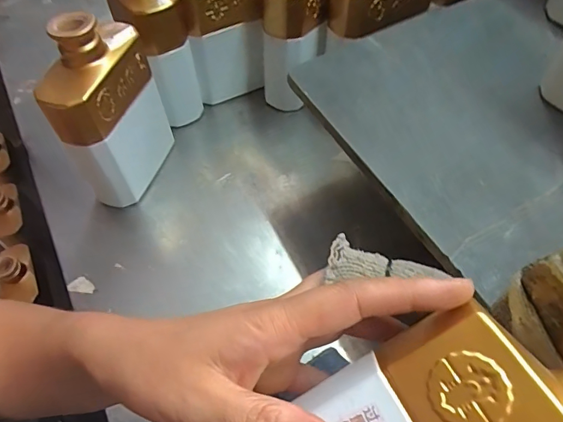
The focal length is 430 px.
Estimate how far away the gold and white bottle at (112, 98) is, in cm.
41.2
